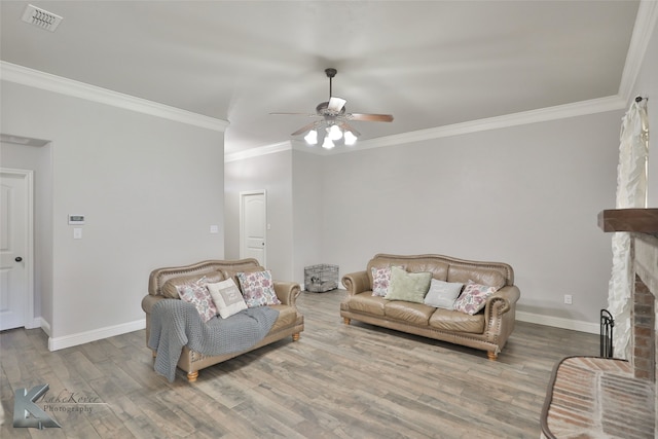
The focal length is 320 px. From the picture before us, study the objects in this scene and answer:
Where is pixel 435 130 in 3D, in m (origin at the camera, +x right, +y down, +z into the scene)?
(1.71, -1.44, 5.21)

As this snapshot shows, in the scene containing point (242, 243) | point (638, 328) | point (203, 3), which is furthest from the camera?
point (242, 243)

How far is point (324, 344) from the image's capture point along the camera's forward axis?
3.63 metres

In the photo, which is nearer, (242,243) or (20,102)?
(20,102)

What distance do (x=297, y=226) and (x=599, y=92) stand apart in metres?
4.78

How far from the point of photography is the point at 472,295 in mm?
3564

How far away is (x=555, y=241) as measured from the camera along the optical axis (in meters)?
4.27

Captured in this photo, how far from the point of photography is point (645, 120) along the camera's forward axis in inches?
101

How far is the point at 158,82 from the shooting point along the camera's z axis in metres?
3.53

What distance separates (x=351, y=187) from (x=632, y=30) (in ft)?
14.3

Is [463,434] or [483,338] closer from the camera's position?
[463,434]

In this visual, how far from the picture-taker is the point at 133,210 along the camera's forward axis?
4.04m

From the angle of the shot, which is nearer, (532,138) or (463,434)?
(463,434)

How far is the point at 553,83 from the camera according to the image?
11.6 feet

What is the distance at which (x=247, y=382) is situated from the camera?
2.79 meters

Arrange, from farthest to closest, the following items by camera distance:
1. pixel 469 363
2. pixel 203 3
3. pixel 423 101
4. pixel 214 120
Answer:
1. pixel 214 120
2. pixel 423 101
3. pixel 469 363
4. pixel 203 3

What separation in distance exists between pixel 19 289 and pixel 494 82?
20.3ft

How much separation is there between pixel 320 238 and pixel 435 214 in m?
2.47

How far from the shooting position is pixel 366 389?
106 inches

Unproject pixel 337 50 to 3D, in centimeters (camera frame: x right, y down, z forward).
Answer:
(8, -149, 286)

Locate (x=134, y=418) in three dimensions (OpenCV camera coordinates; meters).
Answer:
(-1.38, 1.41, 2.29)

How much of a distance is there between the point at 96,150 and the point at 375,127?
150 inches

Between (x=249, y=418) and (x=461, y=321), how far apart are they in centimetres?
226
